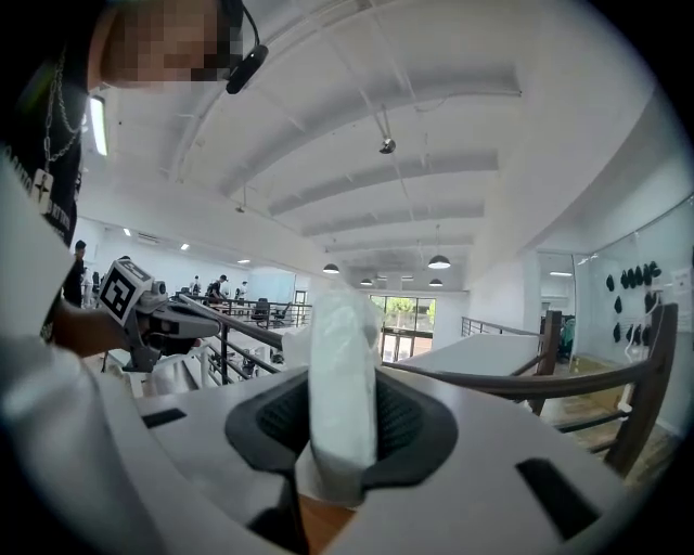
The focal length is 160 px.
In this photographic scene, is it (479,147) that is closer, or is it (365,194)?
(479,147)

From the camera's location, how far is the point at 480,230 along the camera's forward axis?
3.525m

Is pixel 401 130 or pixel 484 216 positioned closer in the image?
pixel 401 130

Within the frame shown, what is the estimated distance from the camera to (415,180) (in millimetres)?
2755

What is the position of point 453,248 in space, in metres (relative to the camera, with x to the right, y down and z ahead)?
(3.585, -0.978, 4.946)

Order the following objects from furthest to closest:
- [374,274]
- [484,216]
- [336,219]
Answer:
[374,274]
[336,219]
[484,216]

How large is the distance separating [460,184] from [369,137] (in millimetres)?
2018

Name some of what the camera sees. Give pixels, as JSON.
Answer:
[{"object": "railing", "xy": [521, 379]}, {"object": "tissue", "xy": [344, 379]}]

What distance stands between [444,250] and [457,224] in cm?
146.7

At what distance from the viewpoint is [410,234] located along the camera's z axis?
4794mm

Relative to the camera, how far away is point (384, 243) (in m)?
5.297

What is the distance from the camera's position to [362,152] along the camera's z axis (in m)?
2.330

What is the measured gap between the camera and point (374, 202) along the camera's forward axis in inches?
144.78

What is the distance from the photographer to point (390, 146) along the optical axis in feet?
4.499

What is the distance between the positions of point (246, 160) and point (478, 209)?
5.086m

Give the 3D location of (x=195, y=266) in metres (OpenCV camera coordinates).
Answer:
(-5.867, -0.445, 4.976)

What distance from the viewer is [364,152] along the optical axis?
2328 mm

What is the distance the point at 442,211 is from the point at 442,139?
2011 millimetres
